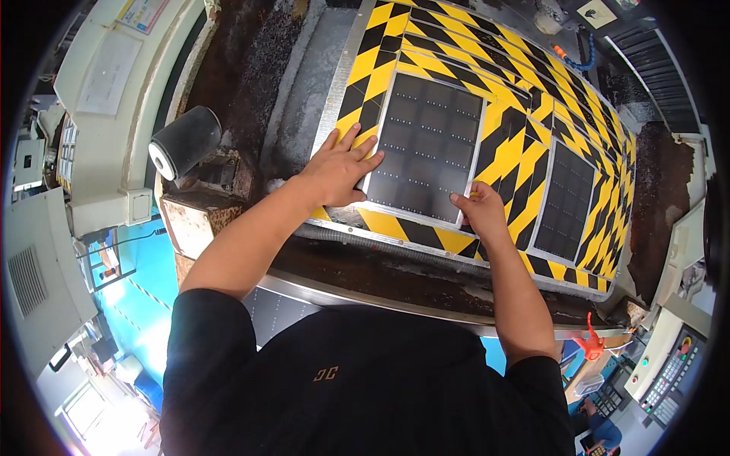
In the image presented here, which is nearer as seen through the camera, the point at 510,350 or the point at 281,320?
the point at 510,350

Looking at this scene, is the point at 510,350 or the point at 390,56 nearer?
the point at 510,350

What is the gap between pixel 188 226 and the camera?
0.948 feet

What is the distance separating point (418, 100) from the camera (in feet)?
1.272

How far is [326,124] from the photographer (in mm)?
404

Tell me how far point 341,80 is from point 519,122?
15.03 inches

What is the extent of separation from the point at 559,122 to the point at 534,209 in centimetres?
24.0

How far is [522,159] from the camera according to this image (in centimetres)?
39.8

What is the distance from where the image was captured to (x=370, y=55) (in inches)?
14.70

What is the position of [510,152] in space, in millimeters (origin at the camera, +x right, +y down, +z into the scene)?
(299, -160, 397)

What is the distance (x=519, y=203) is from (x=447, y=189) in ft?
0.565

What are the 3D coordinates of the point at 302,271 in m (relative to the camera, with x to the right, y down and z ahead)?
(-0.125, 0.082, 0.453)

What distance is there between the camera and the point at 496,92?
1.224 ft

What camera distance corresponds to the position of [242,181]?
370 millimetres

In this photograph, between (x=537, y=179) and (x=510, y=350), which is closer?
(x=510, y=350)

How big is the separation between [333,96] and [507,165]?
371mm

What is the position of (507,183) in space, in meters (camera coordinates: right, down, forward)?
(0.294, -0.096, 0.412)

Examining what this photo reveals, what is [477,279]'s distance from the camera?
630 millimetres

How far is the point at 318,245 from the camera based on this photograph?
1.993 ft

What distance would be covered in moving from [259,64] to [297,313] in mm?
576

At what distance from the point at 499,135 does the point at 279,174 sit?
0.572 meters
